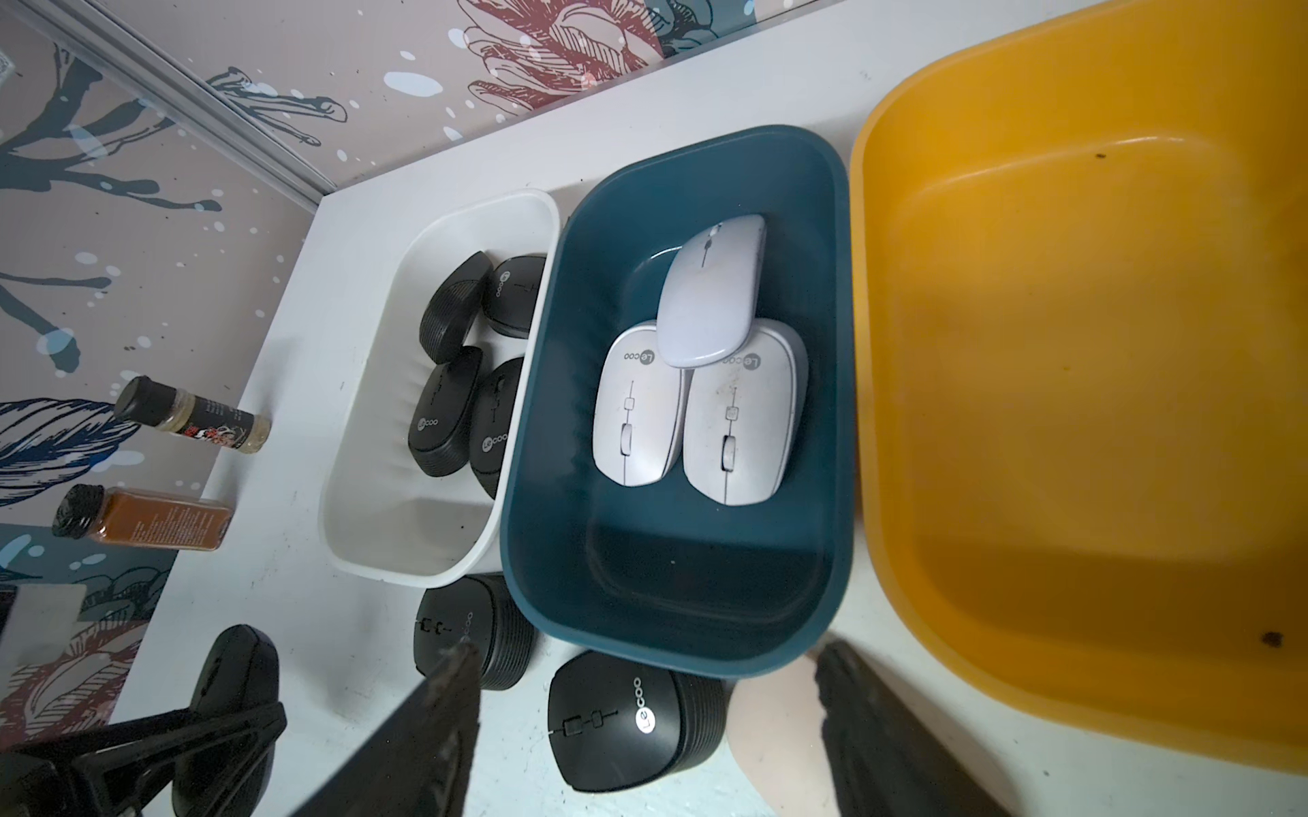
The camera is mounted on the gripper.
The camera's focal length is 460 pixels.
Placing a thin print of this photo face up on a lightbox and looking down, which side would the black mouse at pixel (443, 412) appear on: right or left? Left.
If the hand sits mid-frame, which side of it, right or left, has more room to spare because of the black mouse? Right.
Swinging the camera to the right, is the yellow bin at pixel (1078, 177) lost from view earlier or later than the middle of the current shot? Later.
